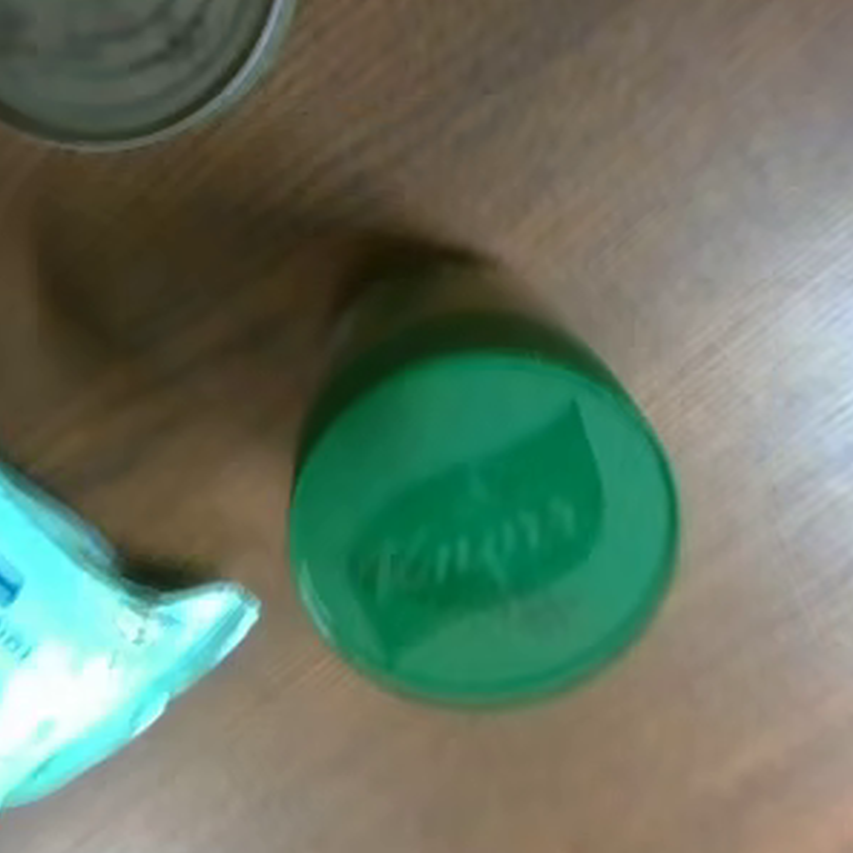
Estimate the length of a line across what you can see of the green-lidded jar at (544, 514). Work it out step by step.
Physical size: about 6.5 cm
Edges: (306, 428), (674, 562)
Size in the image = sqrt((674 - 306)^2 + (562 - 428)^2) = 392 px
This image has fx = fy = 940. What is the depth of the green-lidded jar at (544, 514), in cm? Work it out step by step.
Distance from the camera = focal length * physical size / size in the image = 940 * 6.5 / 392 = 15.6 cm
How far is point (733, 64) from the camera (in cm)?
20.7
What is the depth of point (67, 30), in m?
0.17
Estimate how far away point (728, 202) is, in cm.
21.8
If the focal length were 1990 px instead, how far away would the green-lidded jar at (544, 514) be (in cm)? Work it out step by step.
Distance from the camera = focal length * physical size / size in the image = 1990 * 6.5 / 392 = 33.0 cm
